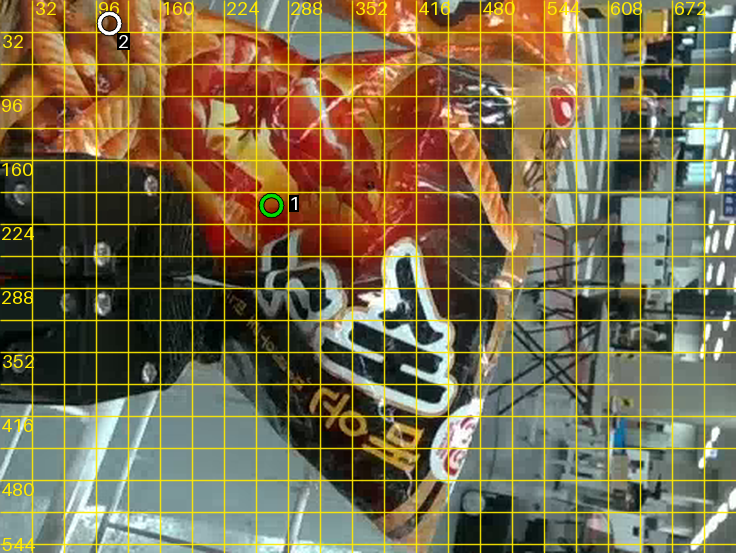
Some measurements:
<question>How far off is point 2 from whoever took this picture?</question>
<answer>19.1 cm</answer>
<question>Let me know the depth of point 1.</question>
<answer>16.9 cm</answer>
